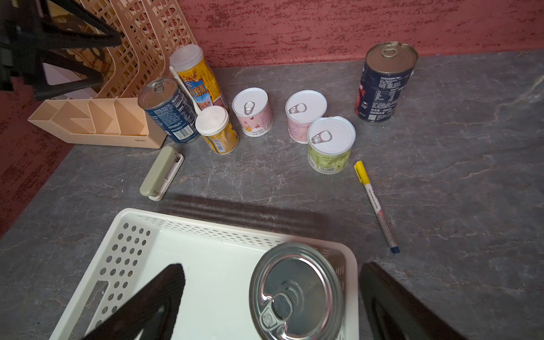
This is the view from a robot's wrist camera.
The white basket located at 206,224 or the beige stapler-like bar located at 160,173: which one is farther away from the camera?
the beige stapler-like bar
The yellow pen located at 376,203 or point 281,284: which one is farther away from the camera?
the yellow pen located at 376,203
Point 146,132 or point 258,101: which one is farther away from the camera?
point 146,132
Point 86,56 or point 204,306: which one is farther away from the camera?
point 86,56
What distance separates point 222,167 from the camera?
about 0.400 metres
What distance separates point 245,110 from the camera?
about 0.381 metres
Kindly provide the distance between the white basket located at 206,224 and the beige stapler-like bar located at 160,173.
about 0.185 metres
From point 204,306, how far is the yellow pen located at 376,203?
about 0.298 metres
